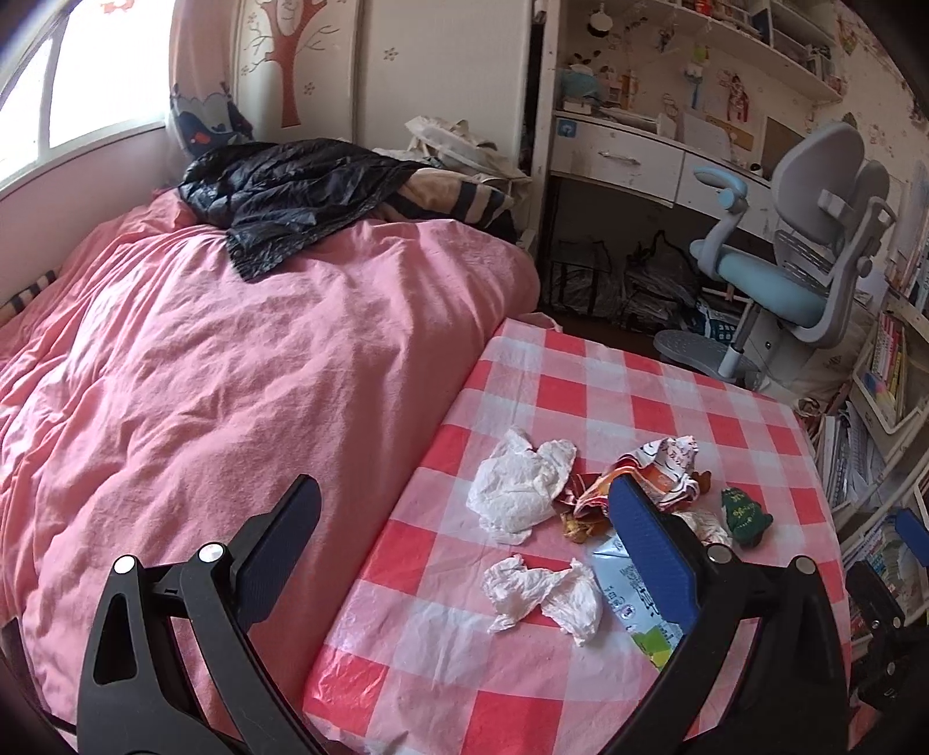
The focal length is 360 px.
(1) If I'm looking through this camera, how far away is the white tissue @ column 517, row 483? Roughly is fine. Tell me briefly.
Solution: It's roughly 277mm from the lens.
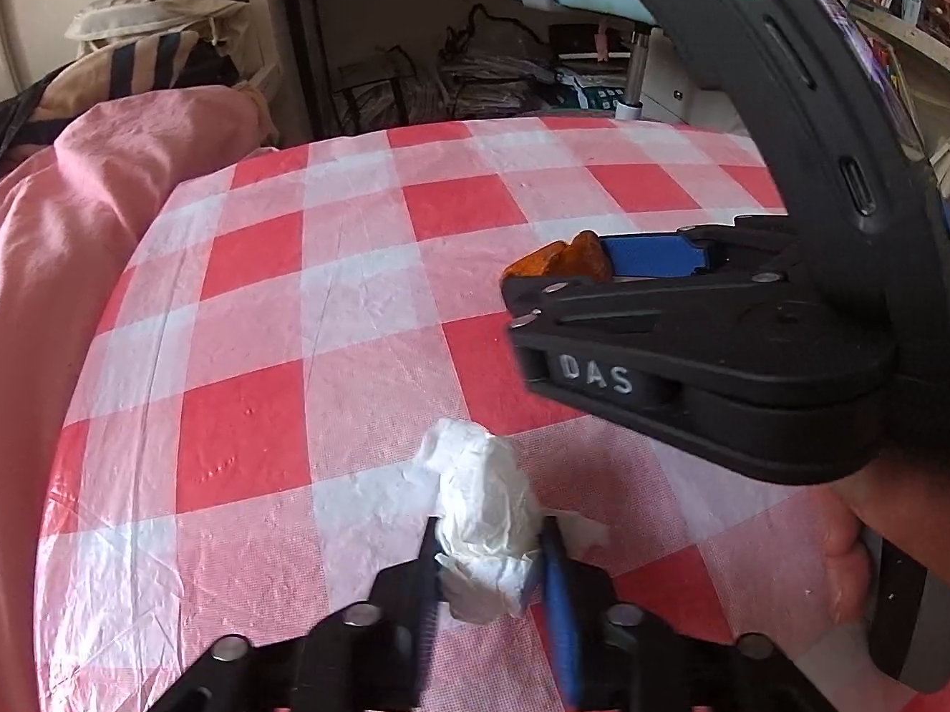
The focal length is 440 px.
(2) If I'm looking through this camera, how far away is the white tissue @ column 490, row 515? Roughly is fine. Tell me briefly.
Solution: It's roughly 105mm from the lens.
